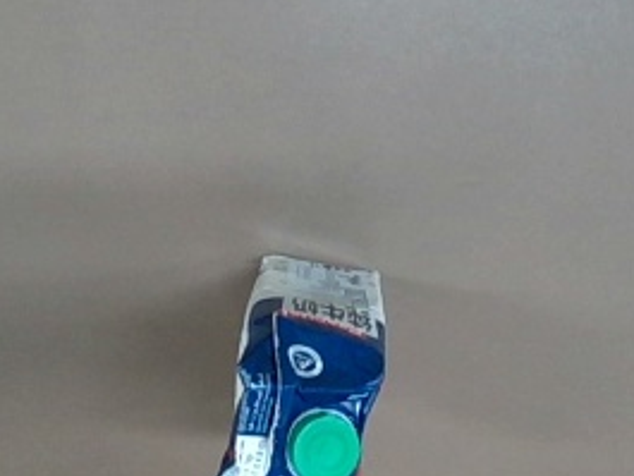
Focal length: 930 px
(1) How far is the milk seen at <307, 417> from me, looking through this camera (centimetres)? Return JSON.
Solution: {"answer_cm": 41.4}
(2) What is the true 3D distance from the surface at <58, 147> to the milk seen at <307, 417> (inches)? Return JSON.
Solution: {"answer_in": 10.6}
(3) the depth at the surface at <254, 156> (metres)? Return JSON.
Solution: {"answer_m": 0.585}
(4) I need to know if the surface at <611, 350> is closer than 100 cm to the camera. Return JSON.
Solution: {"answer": true}
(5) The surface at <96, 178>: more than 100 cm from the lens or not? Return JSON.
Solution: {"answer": false}
